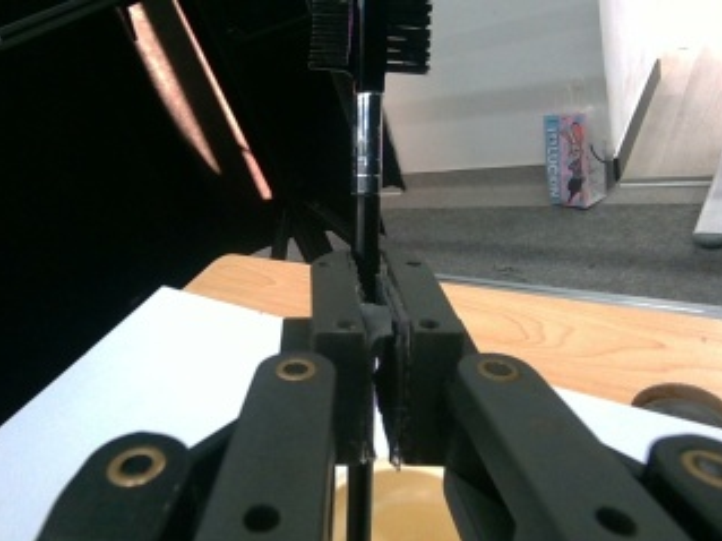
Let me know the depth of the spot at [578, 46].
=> Its depth is about 135.8 centimetres.
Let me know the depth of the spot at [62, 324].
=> Its depth is about 105.1 centimetres.
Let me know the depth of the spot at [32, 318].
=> Its depth is about 100.0 centimetres.
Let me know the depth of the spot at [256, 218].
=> Its depth is about 153.2 centimetres.
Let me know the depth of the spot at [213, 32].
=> Its depth is about 125.8 centimetres.
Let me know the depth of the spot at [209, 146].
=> Its depth is about 136.7 centimetres.
